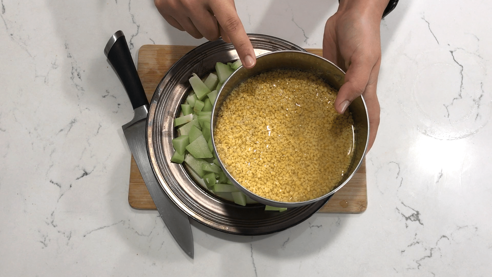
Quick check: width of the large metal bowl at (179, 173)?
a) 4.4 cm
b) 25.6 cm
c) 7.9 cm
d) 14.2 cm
b
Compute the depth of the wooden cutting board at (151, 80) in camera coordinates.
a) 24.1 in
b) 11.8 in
a
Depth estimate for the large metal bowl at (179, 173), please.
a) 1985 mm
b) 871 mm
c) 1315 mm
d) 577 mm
d
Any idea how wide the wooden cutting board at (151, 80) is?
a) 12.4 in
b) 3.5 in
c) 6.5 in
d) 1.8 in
a
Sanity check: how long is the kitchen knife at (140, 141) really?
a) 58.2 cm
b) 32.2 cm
b
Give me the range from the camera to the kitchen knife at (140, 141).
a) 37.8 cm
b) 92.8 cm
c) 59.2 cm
c
